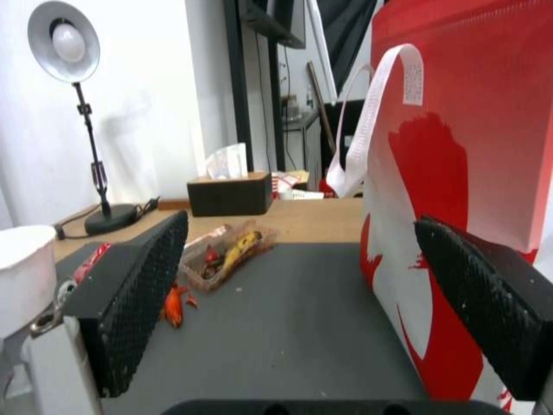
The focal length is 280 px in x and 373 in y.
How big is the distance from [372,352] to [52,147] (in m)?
1.207

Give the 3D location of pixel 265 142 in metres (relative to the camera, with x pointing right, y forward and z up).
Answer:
(-0.056, 1.324, 0.234)

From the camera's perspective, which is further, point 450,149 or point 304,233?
point 304,233

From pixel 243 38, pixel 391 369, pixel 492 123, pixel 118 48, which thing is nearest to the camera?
pixel 492 123

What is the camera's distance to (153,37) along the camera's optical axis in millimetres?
835

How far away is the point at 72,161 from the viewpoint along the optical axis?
1.021 m

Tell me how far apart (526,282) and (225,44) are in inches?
41.88

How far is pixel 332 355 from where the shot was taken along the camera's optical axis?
34.8cm

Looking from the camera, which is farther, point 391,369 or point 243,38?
point 243,38

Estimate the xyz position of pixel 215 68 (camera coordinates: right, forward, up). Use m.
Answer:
(-0.212, 0.941, 0.354)

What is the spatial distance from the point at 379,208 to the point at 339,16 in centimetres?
107.3

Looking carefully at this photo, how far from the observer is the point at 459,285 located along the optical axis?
9.7cm

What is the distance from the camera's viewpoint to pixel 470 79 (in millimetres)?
168

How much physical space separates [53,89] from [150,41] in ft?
1.368

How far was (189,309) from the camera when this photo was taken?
0.456 metres

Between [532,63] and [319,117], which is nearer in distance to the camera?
[532,63]

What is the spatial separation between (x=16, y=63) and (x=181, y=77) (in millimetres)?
633

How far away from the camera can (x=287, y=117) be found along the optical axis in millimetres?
1889

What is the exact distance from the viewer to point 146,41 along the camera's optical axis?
84.3 centimetres

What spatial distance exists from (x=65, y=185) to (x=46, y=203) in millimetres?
126

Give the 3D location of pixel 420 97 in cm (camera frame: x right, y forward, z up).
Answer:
(11.0, 21.4, 6.4)

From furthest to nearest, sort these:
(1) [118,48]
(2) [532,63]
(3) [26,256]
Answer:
(1) [118,48] > (3) [26,256] > (2) [532,63]

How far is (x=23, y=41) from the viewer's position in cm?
94.0
